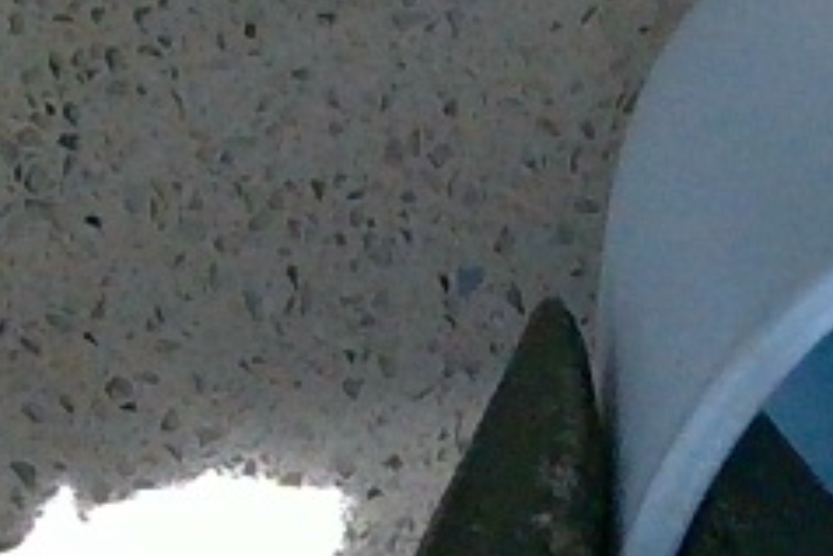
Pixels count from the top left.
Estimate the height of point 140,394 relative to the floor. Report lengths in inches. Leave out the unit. 0.0
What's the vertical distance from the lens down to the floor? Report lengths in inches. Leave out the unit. 6.0
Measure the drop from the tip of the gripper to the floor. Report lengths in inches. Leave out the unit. 2.5
